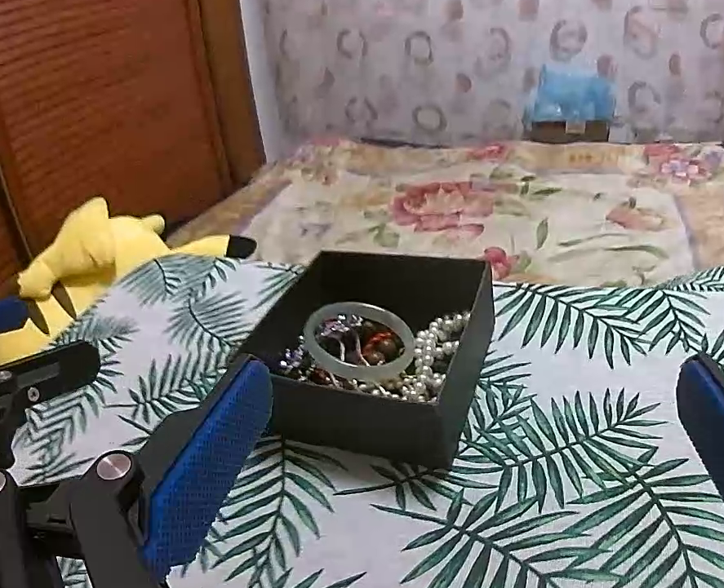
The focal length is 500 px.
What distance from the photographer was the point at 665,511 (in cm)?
20.1

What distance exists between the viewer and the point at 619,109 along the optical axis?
5.872ft

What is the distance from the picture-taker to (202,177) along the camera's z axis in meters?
1.402

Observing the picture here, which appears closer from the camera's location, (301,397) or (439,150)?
(301,397)

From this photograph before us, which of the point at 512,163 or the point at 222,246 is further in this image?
the point at 512,163

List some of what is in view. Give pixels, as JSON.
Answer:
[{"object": "pearl strand", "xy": [438, 355]}, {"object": "pale green bangle", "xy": [359, 334]}]

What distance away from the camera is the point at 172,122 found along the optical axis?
125.7 centimetres

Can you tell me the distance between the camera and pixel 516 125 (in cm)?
201.9

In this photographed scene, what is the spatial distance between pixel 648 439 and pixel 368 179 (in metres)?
1.251

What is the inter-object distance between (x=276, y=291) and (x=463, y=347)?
22.4cm

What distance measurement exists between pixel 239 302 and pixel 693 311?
14.66 inches

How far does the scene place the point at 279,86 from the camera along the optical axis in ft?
7.662

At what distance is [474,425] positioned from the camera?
0.284 metres

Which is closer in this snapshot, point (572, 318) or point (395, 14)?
point (572, 318)

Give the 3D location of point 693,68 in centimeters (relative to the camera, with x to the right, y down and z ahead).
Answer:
(131.1, -89.4, 154.7)

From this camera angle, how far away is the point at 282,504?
0.265 meters

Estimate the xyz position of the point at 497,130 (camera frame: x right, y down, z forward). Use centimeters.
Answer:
(58.3, -71.8, 206.0)

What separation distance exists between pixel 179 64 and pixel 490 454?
4.398ft
